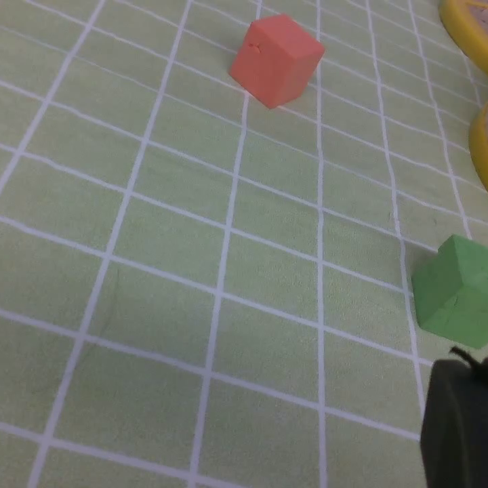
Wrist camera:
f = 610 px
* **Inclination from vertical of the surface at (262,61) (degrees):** 1
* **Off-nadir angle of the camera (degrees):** 48
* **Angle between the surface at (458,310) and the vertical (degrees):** 2
